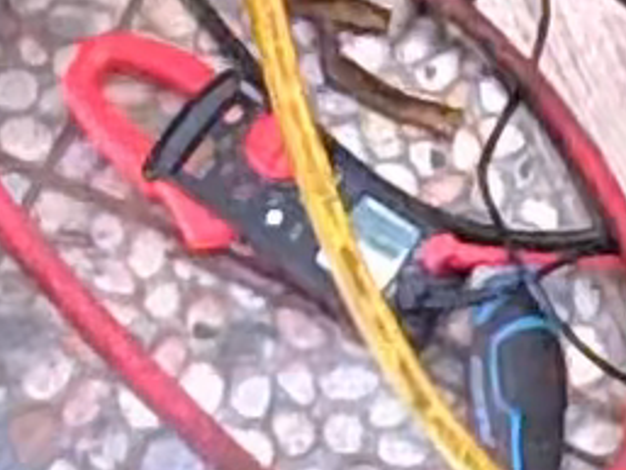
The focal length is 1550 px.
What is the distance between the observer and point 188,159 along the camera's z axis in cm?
59.6

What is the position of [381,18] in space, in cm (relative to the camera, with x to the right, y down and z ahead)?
(2.8, -8.9, 63.7)

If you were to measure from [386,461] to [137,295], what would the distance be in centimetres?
11.5

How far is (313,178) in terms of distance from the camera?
1.582ft

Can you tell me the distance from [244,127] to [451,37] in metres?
0.10

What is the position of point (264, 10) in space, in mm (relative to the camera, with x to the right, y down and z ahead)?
(-15, -70, 481)

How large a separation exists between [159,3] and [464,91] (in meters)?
0.13

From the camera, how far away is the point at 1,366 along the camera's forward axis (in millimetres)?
598

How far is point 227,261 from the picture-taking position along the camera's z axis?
60.8 centimetres

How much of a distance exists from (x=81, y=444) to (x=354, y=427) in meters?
0.10

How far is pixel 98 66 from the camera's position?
623 mm

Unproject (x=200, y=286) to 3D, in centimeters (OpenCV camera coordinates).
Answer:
(-4.4, 2.0, 60.6)

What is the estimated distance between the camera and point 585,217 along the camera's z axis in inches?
23.96

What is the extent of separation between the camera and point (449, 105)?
628 millimetres

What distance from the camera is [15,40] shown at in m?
0.64

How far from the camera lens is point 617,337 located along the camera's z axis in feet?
1.97

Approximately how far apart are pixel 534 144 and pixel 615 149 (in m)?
0.03
